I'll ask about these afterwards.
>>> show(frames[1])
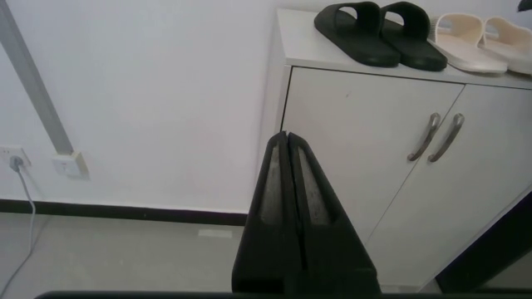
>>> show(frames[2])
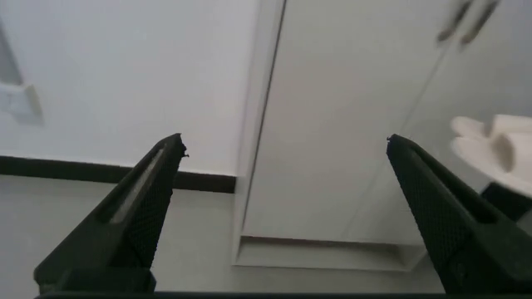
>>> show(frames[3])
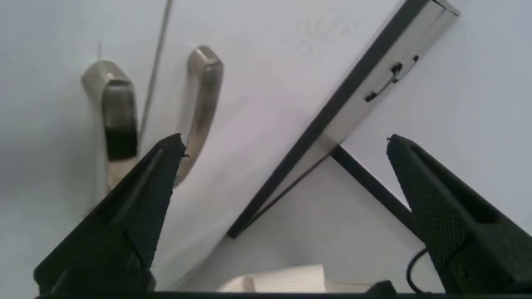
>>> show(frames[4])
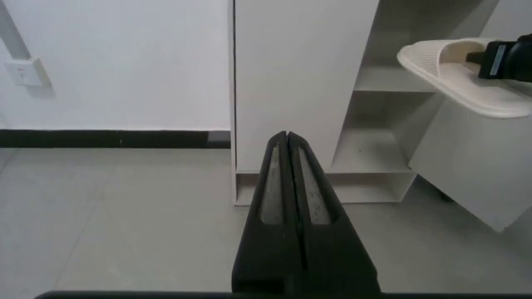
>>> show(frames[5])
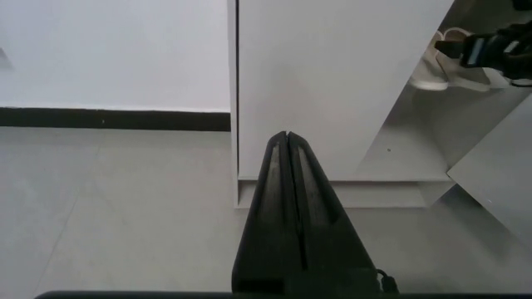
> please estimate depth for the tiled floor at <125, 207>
The camera is 526 mm from the tiled floor at <125, 207>.
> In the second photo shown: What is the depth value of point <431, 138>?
407 mm, roughly.
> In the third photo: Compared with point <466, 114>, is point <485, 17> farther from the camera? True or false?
false
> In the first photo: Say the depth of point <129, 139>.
The camera is 629 mm from point <129, 139>.
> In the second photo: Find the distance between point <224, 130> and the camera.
627 mm from the camera.
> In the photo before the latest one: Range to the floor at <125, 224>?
Estimated at 584 mm.
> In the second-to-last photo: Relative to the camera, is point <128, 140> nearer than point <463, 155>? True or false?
false
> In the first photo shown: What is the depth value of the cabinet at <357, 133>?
Roughly 345 mm from the viewpoint.
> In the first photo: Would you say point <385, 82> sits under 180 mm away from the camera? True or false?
false
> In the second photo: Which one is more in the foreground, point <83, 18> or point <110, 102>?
Point <83, 18> is nearer the lens.
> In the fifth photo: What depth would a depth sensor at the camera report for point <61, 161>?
575 mm, roughly.
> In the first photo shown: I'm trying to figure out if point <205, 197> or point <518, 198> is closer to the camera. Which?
Point <518, 198> is nearer the lens.
